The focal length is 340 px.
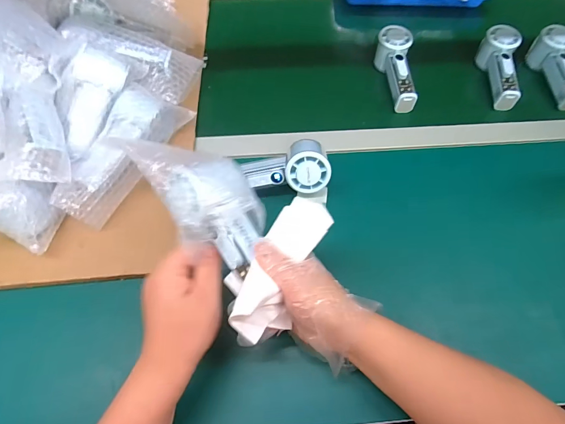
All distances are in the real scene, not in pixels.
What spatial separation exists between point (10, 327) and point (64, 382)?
0.139 meters

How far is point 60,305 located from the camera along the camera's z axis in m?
0.667

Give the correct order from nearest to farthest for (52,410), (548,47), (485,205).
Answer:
(548,47) → (52,410) → (485,205)

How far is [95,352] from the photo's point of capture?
695mm

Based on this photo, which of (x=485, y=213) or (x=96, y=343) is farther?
(x=485, y=213)

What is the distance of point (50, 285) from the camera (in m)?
0.650

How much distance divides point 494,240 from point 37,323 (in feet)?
3.517

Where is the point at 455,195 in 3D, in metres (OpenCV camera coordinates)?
(0.552, -0.053, 1.020)

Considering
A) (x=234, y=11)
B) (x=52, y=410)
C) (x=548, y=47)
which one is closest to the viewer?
(x=548, y=47)

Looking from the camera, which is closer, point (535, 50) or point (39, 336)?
point (535, 50)

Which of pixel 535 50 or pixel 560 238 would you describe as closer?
pixel 535 50

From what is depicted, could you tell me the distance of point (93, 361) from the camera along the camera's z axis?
69.1 cm

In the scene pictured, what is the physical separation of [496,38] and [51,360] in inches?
38.13

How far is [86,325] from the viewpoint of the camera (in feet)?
2.274

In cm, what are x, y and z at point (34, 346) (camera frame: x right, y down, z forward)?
(-42.4, 23.3, 63.4)

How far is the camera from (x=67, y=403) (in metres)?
0.657

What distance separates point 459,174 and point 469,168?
4.9 cm

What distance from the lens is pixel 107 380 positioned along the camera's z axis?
0.688 meters

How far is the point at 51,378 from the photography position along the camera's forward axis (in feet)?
2.122

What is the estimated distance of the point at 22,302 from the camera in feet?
2.057

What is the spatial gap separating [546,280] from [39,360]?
107.4 centimetres

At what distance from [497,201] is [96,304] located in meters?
0.989

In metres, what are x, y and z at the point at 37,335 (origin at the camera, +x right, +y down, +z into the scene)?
(-0.424, 0.218, 0.641)
